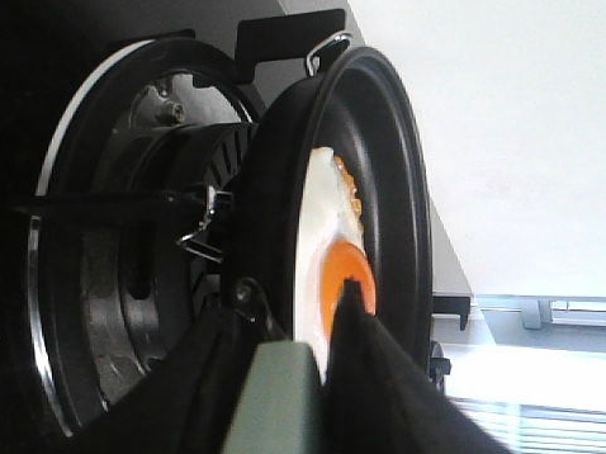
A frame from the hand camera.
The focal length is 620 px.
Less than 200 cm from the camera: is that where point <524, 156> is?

Yes

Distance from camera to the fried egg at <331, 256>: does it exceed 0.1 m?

Yes

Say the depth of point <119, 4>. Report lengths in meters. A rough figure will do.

Approximately 0.23 m

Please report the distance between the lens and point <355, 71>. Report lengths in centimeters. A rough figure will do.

Approximately 22 cm

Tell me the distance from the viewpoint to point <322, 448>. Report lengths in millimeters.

Approximately 98 mm

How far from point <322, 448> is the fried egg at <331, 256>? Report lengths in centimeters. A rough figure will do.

Approximately 12 cm

